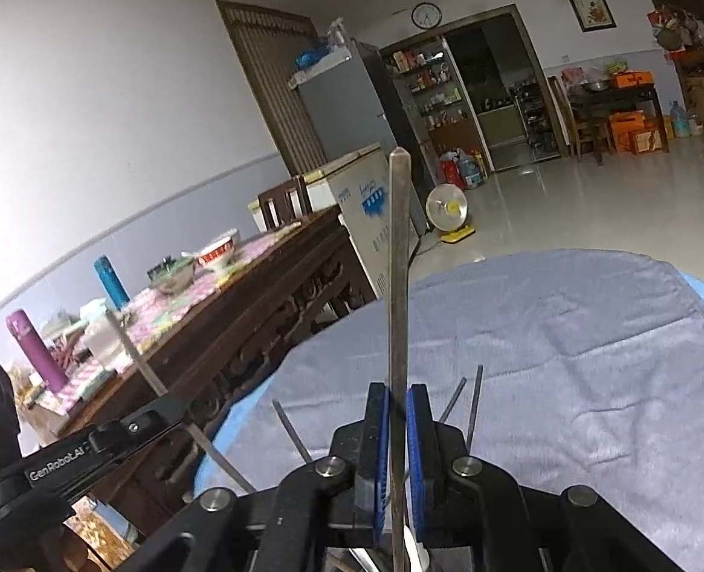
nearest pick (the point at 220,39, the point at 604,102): the point at 220,39
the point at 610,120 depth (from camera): 3.04 m
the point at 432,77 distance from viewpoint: 4.12 m
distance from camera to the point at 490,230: 2.67 m
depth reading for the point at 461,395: 0.47 m
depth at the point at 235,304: 0.74 m
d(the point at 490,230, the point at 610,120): 2.25 m
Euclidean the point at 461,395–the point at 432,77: 4.69 m
